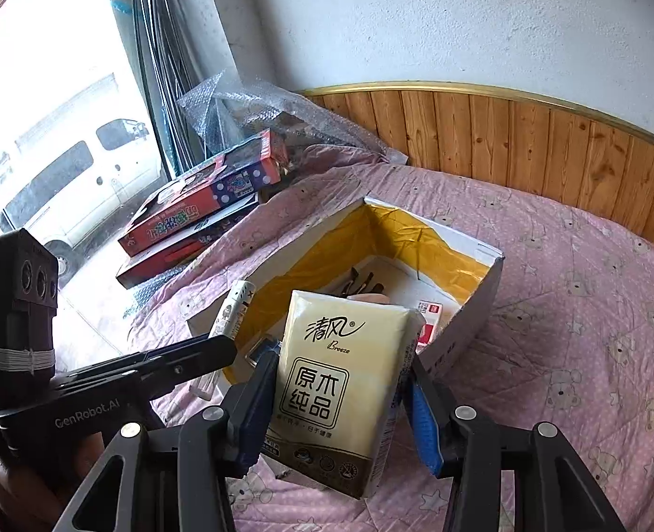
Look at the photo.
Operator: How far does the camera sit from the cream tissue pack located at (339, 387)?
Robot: 9.4 cm
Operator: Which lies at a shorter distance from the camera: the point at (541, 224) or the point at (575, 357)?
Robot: the point at (575, 357)
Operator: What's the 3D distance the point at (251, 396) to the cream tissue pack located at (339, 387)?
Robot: 3.0 cm
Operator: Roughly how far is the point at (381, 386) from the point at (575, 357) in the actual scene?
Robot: 35.6 cm
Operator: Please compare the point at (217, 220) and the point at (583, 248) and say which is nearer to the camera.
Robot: the point at (583, 248)
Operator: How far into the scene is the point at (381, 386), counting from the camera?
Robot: 9.1 cm
